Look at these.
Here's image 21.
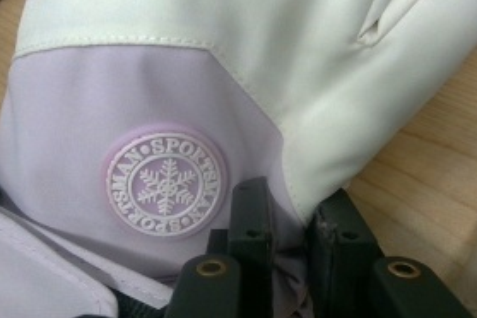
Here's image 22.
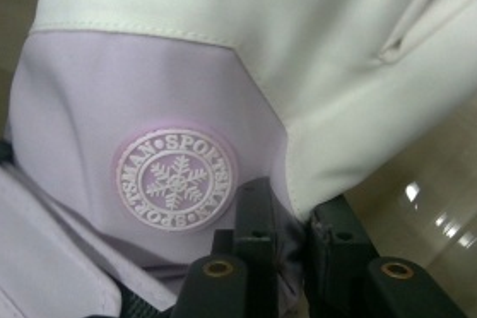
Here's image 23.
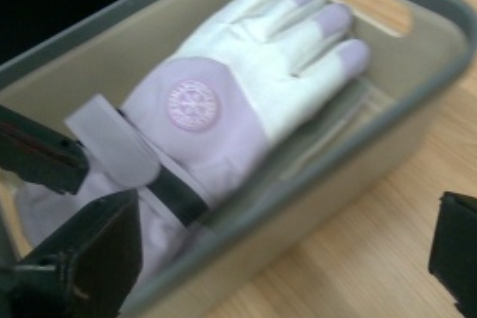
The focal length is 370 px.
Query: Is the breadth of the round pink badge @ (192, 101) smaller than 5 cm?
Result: yes
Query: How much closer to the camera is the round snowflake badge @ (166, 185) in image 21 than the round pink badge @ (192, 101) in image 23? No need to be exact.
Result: 13 cm
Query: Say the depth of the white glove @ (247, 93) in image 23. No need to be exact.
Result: 22 cm
